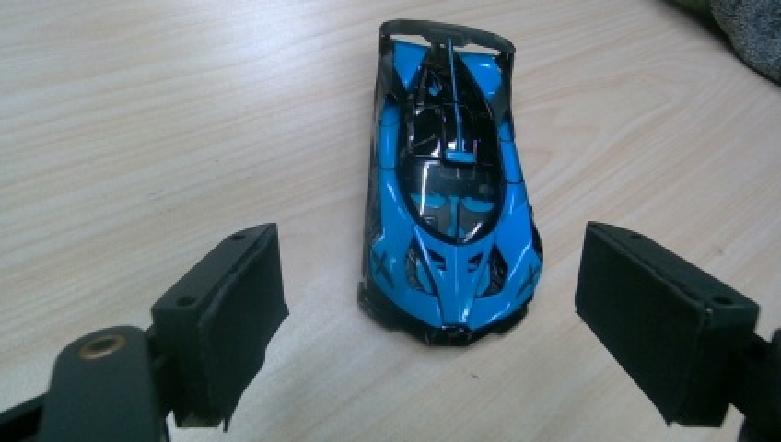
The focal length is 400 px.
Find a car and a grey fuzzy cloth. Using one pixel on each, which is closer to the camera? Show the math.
Car: at (452, 236), depth ≈ 14.9 cm
Grey fuzzy cloth: at (746, 19), depth ≈ 28.1 cm
Depths: 14.9 < 28.1
Answer: car
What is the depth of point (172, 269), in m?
0.15
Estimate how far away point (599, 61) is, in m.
0.26
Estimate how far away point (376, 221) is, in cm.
15.0
